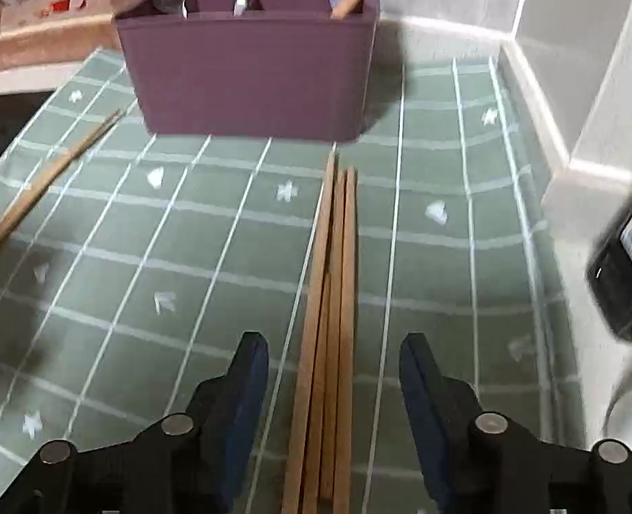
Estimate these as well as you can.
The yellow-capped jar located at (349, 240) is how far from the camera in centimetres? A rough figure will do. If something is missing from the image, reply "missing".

missing

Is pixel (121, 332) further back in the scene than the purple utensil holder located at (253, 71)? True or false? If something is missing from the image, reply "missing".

False.

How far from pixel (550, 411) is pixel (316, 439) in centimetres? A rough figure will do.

Approximately 12 cm.

